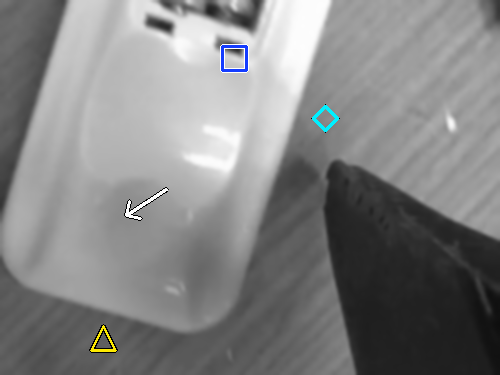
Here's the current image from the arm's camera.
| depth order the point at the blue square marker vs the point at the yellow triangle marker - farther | The point at the yellow triangle marker. |
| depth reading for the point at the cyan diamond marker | 6.3 inches. |
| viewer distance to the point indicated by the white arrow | 5.6 inches. |
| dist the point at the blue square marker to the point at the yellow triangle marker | 2.6 inches. |
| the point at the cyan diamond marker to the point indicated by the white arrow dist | 1.9 inches. |
